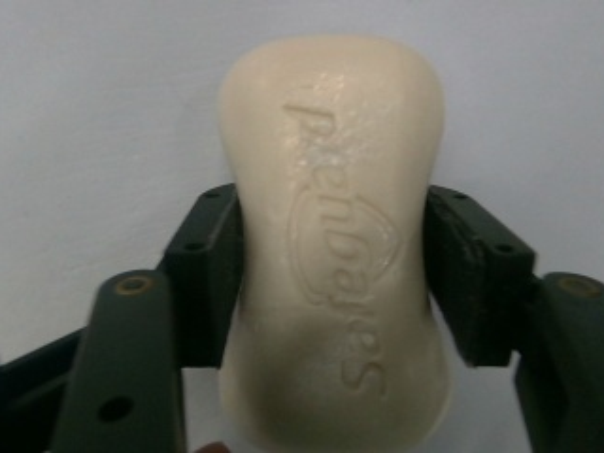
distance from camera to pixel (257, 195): 3.4 inches
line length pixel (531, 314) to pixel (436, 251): 0.9 inches
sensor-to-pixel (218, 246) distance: 3.0 inches
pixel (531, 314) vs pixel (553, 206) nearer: pixel (531, 314)
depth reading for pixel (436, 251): 3.5 inches
